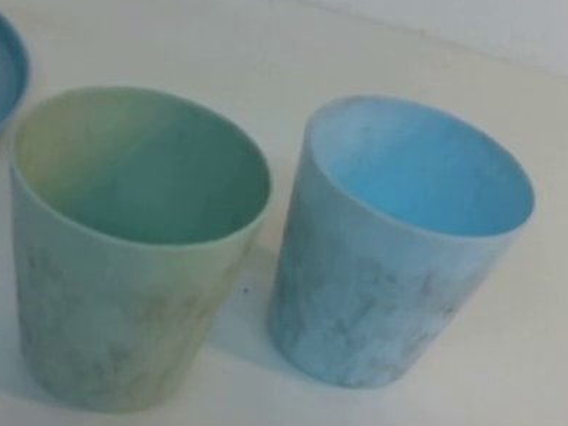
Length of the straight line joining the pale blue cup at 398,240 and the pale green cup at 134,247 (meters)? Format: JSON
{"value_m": 0.084}
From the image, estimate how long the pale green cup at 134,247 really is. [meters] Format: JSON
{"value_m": 0.106}
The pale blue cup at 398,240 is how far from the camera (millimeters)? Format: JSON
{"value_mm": 262}
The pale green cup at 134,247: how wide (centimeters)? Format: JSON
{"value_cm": 6.7}
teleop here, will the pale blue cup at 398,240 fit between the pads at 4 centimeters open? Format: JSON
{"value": false}
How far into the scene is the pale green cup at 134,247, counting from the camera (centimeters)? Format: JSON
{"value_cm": 22.7}
